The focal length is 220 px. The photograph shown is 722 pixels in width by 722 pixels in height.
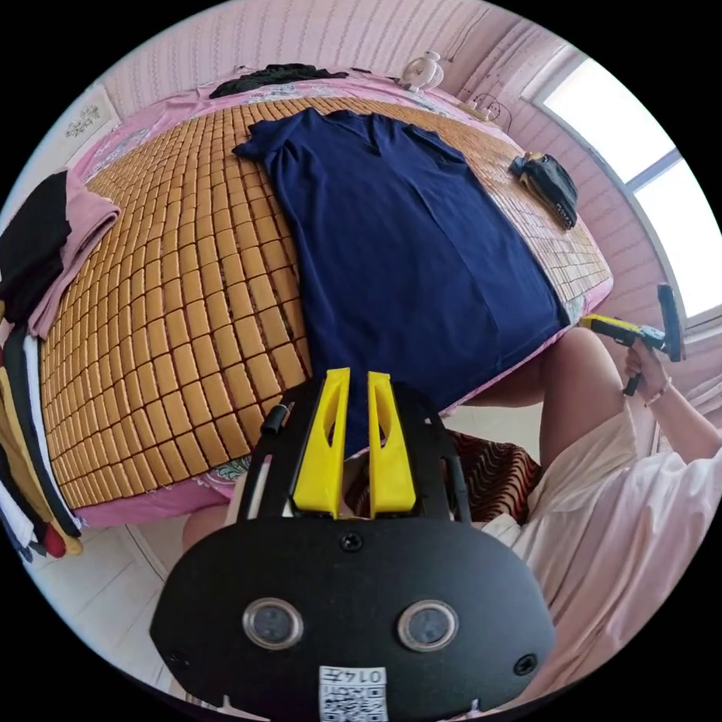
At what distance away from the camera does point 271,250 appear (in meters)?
0.22

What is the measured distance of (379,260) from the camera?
0.25 meters

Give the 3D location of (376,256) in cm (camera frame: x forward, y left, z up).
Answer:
(24.9, -1.9, 12.7)

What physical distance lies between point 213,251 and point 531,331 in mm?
480

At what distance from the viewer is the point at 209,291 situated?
0.656ft

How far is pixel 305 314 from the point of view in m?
0.21

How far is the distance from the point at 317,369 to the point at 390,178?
1.095 ft

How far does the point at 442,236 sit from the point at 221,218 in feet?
1.01

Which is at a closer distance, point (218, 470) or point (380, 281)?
point (218, 470)

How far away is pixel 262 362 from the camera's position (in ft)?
0.65

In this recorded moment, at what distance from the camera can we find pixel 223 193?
227 millimetres

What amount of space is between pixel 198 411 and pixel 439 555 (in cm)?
22.6

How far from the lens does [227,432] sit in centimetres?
18.0

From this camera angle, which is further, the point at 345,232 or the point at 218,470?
the point at 345,232

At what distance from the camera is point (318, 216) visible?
9.45 inches

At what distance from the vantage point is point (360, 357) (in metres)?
0.22

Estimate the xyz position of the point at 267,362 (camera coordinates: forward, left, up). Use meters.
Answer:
(0.199, 0.090, -0.001)

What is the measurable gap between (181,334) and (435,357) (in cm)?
28.3

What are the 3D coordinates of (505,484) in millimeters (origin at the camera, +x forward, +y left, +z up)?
(248, -214, -179)

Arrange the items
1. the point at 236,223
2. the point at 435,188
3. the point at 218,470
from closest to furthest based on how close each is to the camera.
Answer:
1. the point at 218,470
2. the point at 236,223
3. the point at 435,188

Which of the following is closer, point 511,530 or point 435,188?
point 511,530

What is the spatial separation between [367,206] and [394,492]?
0.33m

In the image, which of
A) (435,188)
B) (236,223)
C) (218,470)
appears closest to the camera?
(218,470)
